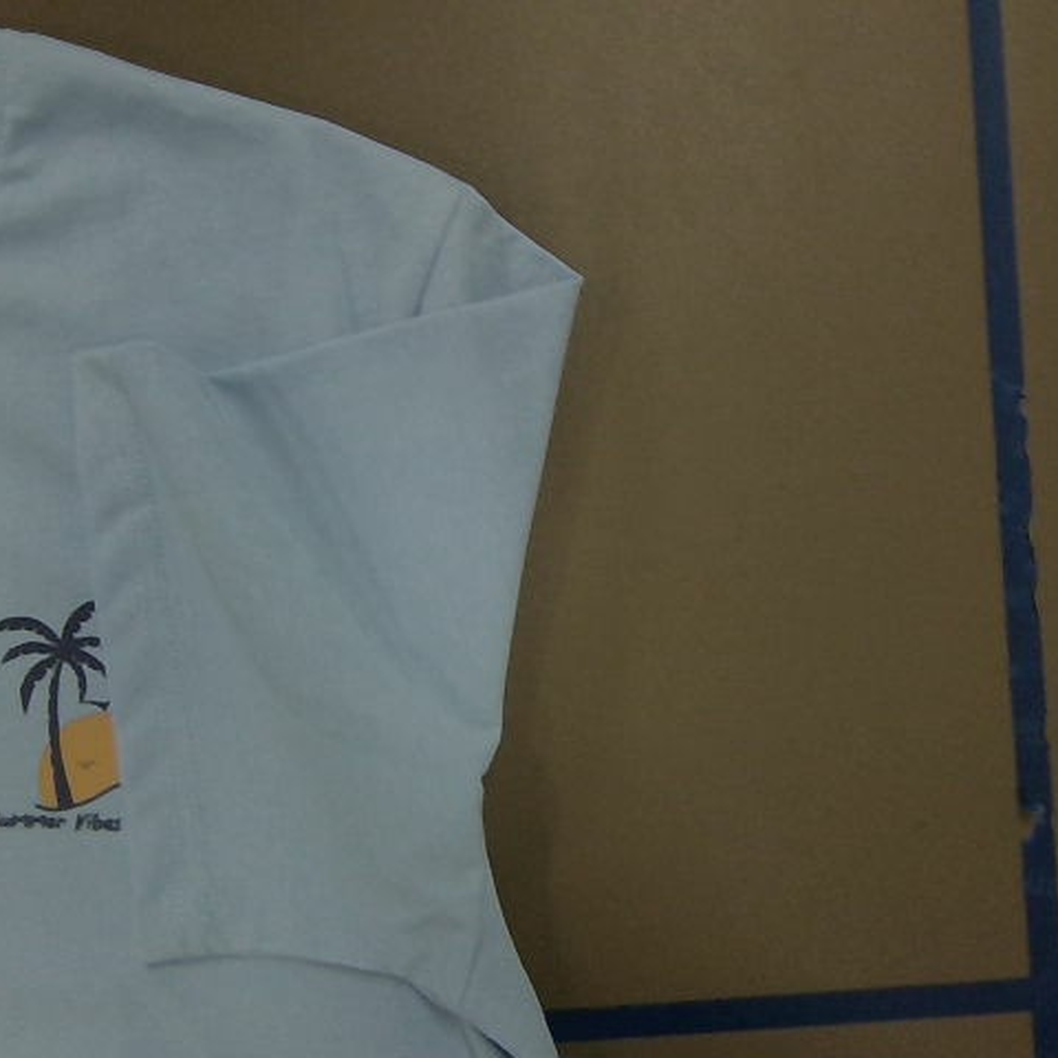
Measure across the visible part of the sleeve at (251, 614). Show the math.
Actual size ≈ 12.2 cm
Endpoints: (98, 610), (510, 623)
Size in pixels = √((510 − 98)² + (623 − 610)²) = 412 px
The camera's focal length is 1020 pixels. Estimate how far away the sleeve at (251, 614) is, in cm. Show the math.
Distance from the camera = focal length × actual size ÷ size in pixels = 1020 × 12.2 ÷ 412 = 30.2 cm
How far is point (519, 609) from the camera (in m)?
0.302
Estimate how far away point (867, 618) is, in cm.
29.9
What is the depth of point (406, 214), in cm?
29.8
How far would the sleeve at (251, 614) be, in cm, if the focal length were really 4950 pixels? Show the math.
Distance from the camera = focal length × actual size ÷ size in pixels = 4950 × 12.2 ÷ 412 = 146.6 cm
